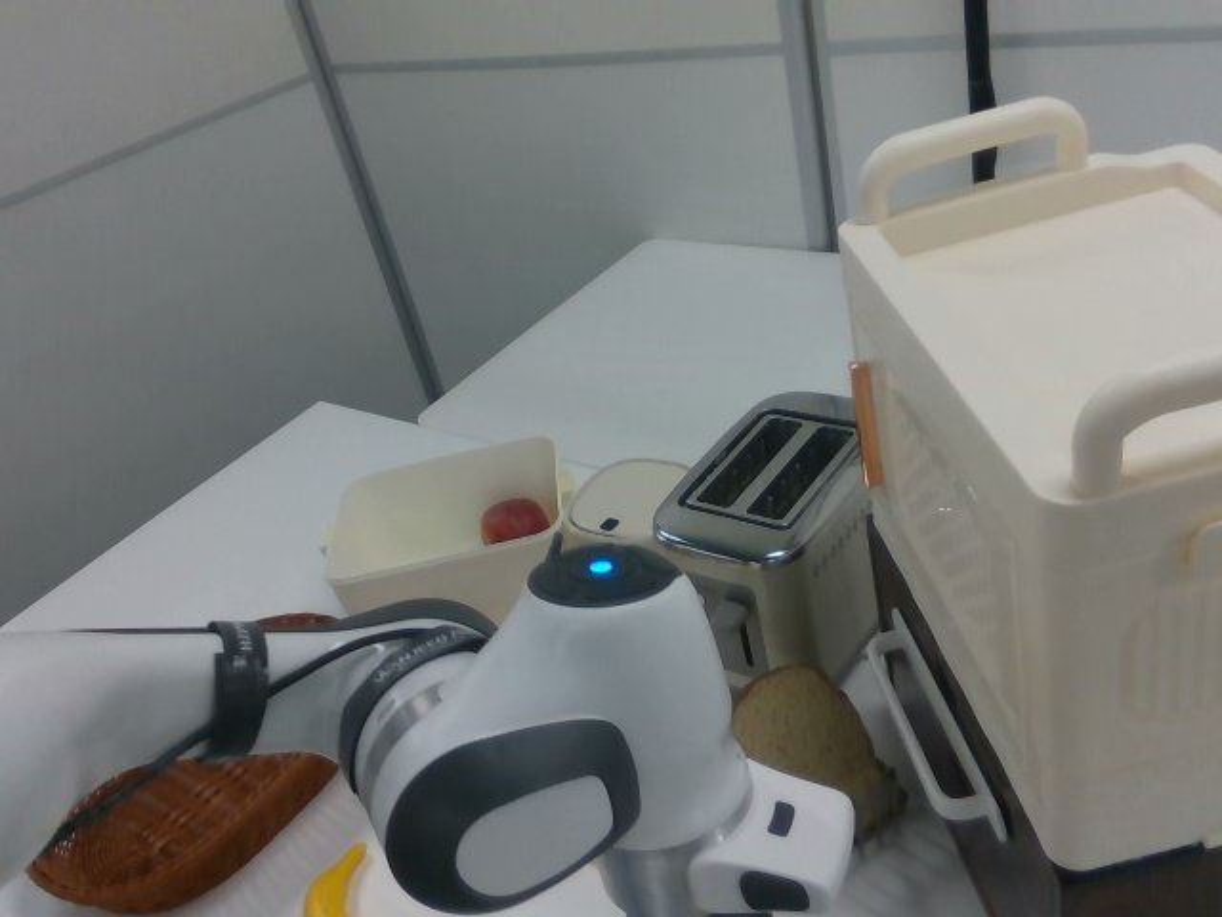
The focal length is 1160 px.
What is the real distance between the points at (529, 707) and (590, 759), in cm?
3.4
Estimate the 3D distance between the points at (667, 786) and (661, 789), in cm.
0.3
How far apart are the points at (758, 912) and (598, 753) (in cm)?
15.9
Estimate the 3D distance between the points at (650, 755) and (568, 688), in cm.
5.3
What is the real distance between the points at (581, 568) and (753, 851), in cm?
15.7
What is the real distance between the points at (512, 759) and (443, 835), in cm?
4.1
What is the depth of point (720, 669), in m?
0.540
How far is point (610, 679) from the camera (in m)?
0.503
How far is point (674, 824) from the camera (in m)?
0.538
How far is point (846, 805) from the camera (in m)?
0.575
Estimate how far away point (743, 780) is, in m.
0.561
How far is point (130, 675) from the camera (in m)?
0.506
